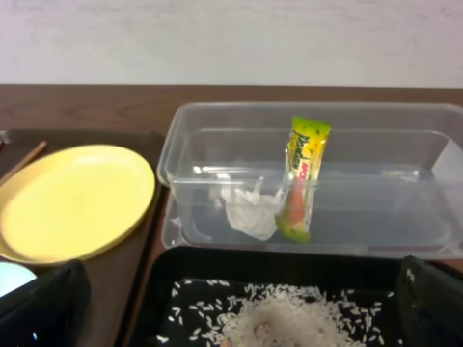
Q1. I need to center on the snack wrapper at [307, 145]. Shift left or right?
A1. Right.

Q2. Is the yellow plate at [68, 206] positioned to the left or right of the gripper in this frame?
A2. Left.

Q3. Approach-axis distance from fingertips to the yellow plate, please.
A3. 9.6 inches.

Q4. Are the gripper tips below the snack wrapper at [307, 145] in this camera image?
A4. Yes.

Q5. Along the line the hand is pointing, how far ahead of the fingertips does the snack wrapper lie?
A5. 9.9 inches.

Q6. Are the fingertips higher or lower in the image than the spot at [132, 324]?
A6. Higher.

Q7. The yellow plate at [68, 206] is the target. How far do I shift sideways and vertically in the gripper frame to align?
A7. Left: 7.9 inches, down: 4.7 inches.

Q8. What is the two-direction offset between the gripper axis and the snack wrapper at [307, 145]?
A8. Right: 3.0 inches, down: 1.7 inches.

